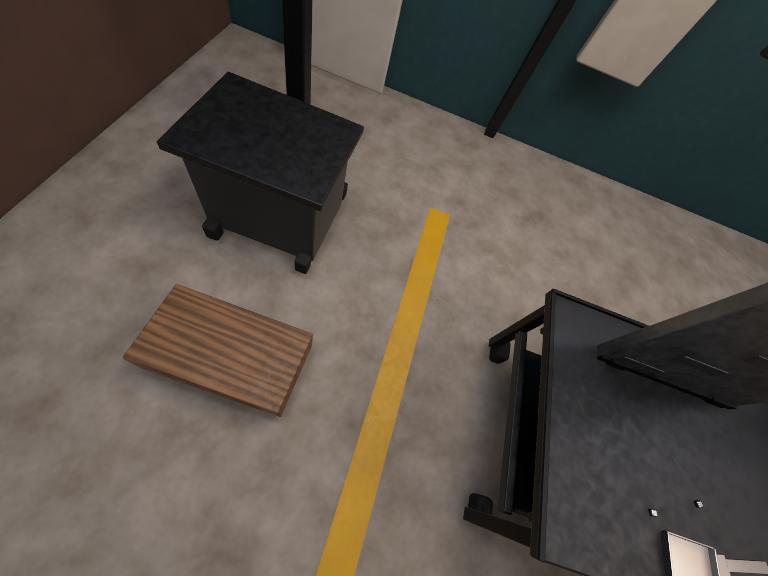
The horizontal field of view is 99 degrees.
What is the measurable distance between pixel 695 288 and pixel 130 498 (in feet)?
16.230

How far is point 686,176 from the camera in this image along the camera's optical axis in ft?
11.896

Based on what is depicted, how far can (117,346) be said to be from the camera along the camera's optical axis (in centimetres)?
201.7

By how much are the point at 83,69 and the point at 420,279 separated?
114.39 inches

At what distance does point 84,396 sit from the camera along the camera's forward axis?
187.0cm

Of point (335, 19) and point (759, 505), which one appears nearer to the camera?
point (759, 505)

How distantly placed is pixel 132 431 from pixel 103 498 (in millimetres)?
320

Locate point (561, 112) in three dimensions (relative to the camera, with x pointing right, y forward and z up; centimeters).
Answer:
(186.9, 345.3, 184.8)

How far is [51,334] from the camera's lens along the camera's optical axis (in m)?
1.970

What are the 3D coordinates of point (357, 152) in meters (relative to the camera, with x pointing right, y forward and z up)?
(-0.258, 3.195, 1.320)

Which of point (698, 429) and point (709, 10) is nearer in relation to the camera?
point (698, 429)

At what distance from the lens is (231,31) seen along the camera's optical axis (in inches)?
141.77

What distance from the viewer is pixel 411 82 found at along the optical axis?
11.950 feet

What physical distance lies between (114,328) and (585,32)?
4328mm

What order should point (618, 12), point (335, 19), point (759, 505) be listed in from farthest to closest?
point (335, 19) > point (618, 12) > point (759, 505)

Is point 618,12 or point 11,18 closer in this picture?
point 11,18

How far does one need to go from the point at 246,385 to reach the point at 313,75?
3.337 meters

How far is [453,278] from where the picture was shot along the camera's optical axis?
278.0cm

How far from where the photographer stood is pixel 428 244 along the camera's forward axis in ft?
9.425

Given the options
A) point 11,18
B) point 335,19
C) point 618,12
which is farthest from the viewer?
point 335,19

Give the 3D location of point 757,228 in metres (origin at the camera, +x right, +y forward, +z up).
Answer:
(4.423, 3.884, 0.705)

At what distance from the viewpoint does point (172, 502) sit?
174.8 cm

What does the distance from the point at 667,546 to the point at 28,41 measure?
4254 millimetres
